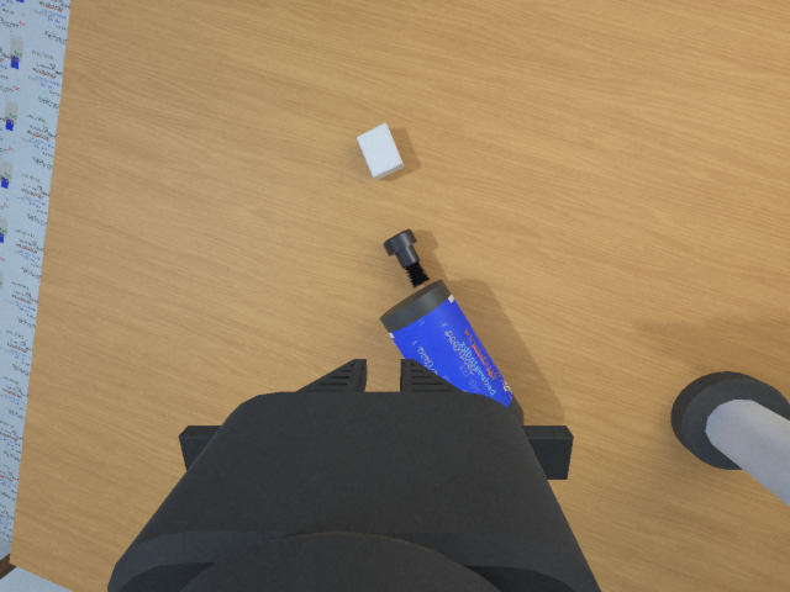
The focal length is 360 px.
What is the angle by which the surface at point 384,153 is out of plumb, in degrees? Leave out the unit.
90
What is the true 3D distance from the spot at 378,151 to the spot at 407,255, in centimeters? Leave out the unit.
9.9
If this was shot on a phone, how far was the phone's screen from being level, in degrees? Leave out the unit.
13
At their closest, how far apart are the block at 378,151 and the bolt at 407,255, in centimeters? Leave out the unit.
5.6
